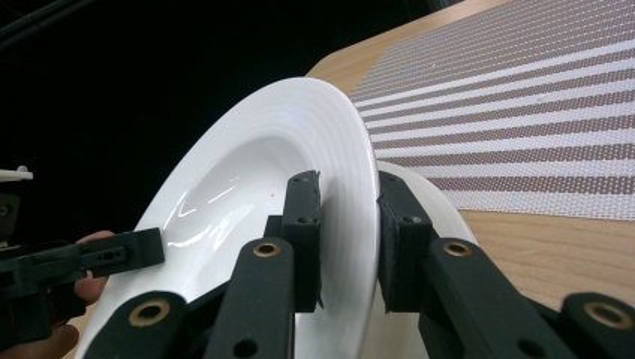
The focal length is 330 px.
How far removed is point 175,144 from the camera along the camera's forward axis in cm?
106.9

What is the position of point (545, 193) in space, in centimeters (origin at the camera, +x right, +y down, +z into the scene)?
(11.6, 0.7, 16.4)

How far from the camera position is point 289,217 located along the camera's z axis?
7.7cm

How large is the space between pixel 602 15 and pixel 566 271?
0.23m

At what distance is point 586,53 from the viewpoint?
223 mm

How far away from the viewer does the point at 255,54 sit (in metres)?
1.16

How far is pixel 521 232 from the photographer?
0.16 meters

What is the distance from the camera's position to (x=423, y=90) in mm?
316

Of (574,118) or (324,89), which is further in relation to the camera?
(574,118)

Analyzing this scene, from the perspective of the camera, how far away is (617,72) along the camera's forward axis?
19.5 centimetres

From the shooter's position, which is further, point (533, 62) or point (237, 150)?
point (533, 62)

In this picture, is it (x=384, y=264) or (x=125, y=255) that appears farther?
(x=125, y=255)

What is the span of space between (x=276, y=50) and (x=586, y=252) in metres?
1.21

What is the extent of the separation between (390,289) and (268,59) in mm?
1219

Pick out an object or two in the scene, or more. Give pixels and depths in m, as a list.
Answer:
- plate [247,180]: 0.203 m

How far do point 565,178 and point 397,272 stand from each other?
14.2cm

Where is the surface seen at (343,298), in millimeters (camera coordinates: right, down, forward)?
(6, 29, 79)

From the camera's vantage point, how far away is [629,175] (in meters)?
0.15
